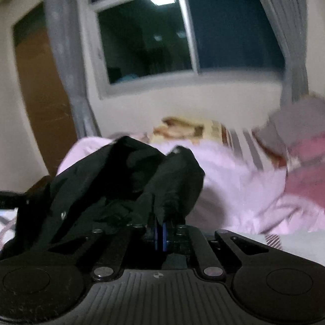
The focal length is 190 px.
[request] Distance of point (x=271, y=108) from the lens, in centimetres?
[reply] Around 124.1 cm.
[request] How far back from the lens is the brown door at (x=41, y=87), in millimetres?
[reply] It's roughly 1599 mm from the lens.
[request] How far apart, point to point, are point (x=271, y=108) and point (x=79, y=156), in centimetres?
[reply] Roughly 137.4 cm in a straight line.
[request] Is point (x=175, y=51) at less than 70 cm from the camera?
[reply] nope
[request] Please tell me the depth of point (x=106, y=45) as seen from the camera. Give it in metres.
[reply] About 1.373 m.
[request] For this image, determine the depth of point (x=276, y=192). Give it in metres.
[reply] About 0.446 m.
